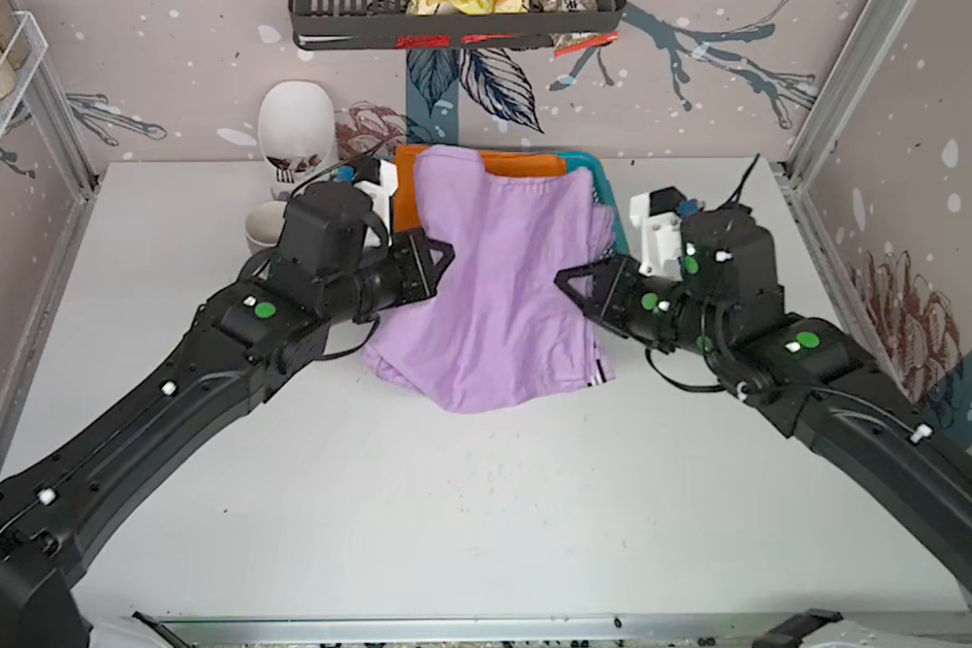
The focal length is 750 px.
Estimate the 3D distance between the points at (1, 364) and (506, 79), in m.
0.851
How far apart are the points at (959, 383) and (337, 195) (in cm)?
84.0
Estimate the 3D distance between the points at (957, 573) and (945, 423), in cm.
60.3
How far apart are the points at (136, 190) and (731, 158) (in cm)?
98.7
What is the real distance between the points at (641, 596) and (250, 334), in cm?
57.8
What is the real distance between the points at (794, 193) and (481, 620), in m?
0.883
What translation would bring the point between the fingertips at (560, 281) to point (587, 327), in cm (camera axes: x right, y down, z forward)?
1.8, 4.3, -4.1
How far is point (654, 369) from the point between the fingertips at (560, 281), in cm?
14.6
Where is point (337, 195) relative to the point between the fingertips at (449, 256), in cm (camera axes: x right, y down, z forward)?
-10.0, -5.4, -16.8
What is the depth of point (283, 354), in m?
0.556
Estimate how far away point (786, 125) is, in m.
1.242
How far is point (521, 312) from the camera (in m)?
0.798
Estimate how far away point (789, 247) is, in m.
1.148
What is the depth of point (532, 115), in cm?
122.5
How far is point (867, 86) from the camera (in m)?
1.107
